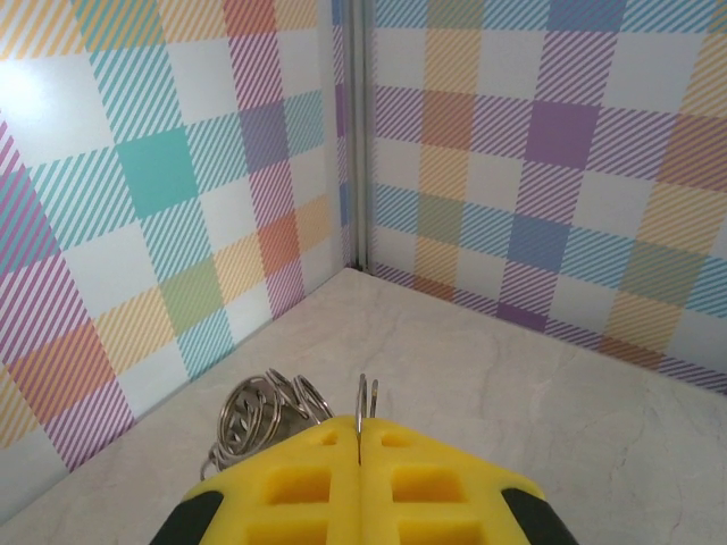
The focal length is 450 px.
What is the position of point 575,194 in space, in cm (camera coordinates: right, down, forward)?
(32.4, -11.8, 65.9)

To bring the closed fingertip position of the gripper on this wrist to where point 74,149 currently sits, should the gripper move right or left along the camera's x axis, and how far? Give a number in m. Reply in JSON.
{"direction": "left", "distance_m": 0.280}

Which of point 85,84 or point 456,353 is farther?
point 456,353

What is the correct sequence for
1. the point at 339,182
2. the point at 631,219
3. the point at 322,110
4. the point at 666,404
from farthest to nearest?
the point at 339,182 > the point at 322,110 > the point at 631,219 > the point at 666,404

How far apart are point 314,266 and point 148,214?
35.6 centimetres

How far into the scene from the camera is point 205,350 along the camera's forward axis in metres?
0.66

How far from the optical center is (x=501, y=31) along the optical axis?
0.62 metres

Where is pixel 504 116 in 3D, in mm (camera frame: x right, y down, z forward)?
(222, -237, 666)

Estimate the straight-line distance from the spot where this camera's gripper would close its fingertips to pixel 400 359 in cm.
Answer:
59.1

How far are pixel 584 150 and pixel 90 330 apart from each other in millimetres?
680

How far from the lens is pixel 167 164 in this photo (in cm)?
52.6

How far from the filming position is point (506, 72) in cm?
63.7

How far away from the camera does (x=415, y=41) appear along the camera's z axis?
691 mm

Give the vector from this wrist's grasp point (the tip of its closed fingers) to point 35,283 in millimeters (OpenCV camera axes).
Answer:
(-321, -26, 348)

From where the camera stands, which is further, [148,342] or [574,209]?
[574,209]

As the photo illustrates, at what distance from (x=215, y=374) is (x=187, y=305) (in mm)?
114

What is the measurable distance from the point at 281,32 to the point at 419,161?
0.31 metres

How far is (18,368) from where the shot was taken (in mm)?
449

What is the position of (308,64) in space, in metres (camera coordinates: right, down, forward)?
(-0.074, -0.318, 0.673)

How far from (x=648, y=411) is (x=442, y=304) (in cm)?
33.5

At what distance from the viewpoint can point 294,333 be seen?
2.393ft

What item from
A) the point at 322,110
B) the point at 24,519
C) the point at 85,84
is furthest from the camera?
the point at 322,110

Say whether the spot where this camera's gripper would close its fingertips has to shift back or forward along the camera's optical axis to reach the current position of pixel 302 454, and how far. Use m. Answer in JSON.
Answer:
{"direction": "back", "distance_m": 0.018}

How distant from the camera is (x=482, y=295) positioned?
83.2 centimetres

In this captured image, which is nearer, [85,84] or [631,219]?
[85,84]

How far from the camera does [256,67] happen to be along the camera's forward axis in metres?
0.59

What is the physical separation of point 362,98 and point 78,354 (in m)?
0.57
